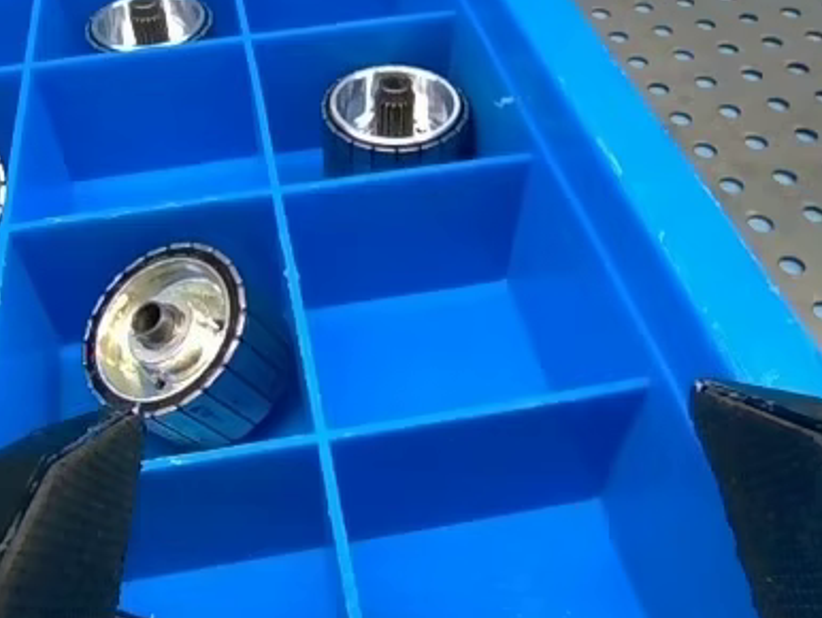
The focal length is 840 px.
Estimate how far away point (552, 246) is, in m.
0.155
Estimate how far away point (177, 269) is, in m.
0.157
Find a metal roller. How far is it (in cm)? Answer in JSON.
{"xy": [177, 348], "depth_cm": 14.7}
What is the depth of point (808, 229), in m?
0.216
